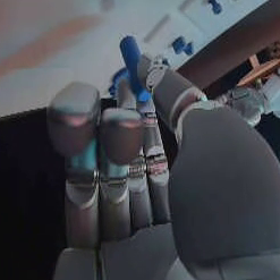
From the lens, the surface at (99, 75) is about 24.8 cm away.
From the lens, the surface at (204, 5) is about 16.8 cm away.
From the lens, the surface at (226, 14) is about 19.9 cm away.
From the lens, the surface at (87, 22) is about 14.0 cm away.
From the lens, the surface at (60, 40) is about 14.3 cm away.
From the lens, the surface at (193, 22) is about 20.2 cm away.
